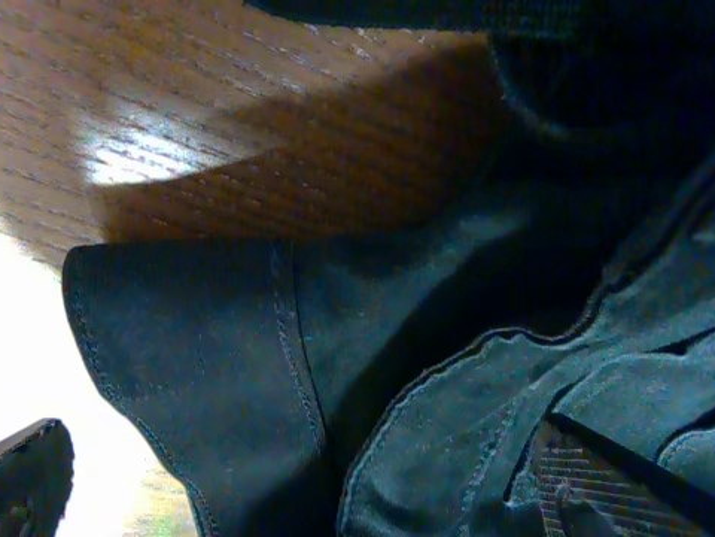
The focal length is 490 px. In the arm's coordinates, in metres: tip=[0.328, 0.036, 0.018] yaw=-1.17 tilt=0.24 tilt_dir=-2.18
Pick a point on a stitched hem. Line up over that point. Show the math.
Stitched hem: at (288, 321)
Going straight down, the gripper lands at: (281, 395)
Error right in the image ≈ 0.002 m
Error up in the image ≈ 0.018 m
Image right, in the arm's axes = (cos(yaw), sin(yaw)) = (cos(-1.17), sin(-1.17)) = (0.390, -0.921)
Image up, in the arm's axes = (-sin(yaw), cos(yaw)) = (0.921, 0.390)
Move = error right * image right + error up * image up = 0.002 * (0.390, -0.921) + 0.018 * (0.921, 0.390) = (0.017, 0.005) m
Target = tip + move = (0.328, 0.036) + (0.017, 0.005) = (0.345, 0.041) m
Distance to move = sqrt(0.017^2 + 0.005^2) = 0.018 m
Lined up before the move (within 0.02 m)? 0.018 < 0.02, so yes
